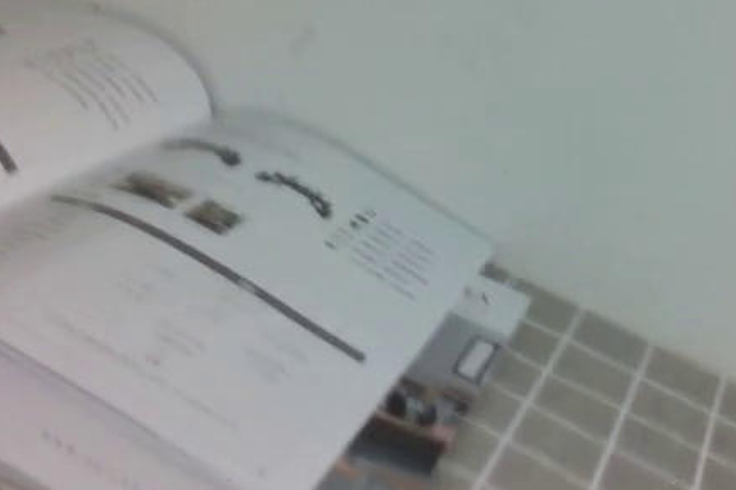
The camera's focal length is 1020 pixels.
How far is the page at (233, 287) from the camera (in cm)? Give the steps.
True span ~ 19.5 cm
Edges: (70, 185), (390, 386)
Apparent span = sqrt((390 - 70)**2 + (386 - 185)**2) = 378 px
Depth = focal length * true span / apparent span = 1020 * 19.5 / 378 = 52.6 cm
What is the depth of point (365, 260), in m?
0.57
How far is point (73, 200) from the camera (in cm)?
50.7
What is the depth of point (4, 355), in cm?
39.4
